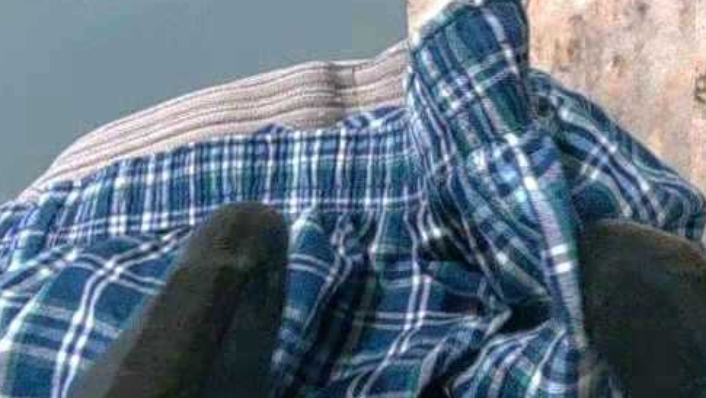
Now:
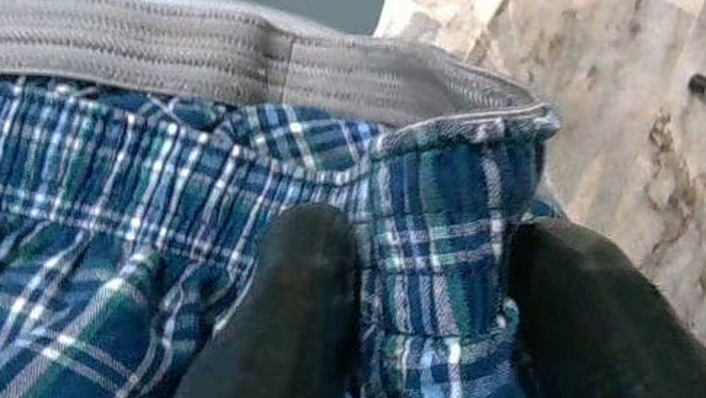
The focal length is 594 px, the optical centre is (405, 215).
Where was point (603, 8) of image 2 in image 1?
[605, 2]
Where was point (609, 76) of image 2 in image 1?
[634, 58]
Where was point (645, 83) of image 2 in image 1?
[672, 52]
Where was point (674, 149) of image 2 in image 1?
out of view
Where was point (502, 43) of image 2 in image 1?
hidden
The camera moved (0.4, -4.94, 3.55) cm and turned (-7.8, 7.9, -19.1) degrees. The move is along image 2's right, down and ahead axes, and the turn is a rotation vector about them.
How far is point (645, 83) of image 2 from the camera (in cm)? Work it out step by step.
Same point in image 1: (672, 52)
Lens distortion: small
With the camera's turn undone = (672, 52) rotated by (7.8, -7.9, 19.1) degrees = (638, 58)
Parallax in y = 58 - 83 = -25 px
Pixels from centre = 58 - 215 = -157 px
Depth = (focal length * move down - pixels from centre * move ahead) / parallax = (594 * (-4.94) - (-157) * 3.55) / (-25) = (-2934.36 - (-557.35)) / (-25) = -2377.01 / (-25) = 95.1 cm
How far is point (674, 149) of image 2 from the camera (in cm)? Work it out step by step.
Same point in image 1: out of view, so can't triangulate
Estimated depth ≈ 91.5 cm
